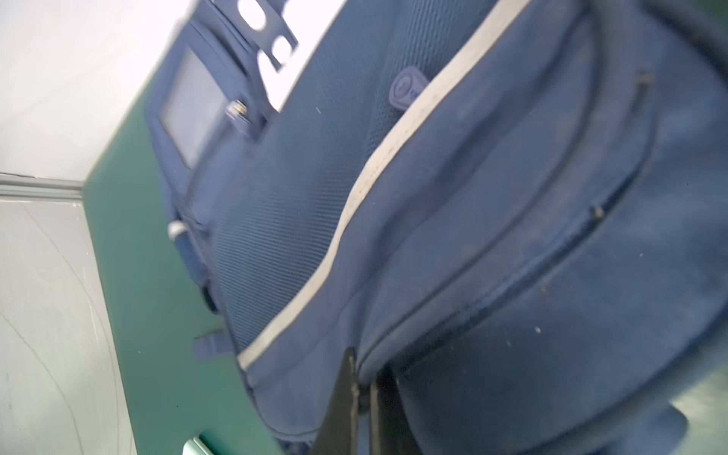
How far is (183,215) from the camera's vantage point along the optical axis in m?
0.235

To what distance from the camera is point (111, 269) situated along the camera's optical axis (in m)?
0.443

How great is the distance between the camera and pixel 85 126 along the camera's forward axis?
37.7 centimetres

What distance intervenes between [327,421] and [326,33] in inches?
6.25

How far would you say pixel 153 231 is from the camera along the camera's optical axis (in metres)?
0.376

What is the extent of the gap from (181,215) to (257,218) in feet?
0.426

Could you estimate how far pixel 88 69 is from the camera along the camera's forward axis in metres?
0.320

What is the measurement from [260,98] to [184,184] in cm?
11.1

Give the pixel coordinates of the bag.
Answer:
[472, 197]

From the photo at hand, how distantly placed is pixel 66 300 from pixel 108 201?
166 millimetres

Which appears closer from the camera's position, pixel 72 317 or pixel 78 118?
pixel 78 118

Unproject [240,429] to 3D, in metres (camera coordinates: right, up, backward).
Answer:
(-0.137, -0.222, -0.291)

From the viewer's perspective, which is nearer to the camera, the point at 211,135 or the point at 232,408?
the point at 211,135

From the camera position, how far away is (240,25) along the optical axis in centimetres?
18.9

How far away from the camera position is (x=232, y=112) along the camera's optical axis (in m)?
0.191

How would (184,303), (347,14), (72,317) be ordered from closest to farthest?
1. (347,14)
2. (184,303)
3. (72,317)

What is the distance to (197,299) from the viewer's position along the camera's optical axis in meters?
0.324

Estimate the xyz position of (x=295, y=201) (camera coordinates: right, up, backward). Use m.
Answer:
(-0.037, 0.011, -0.145)
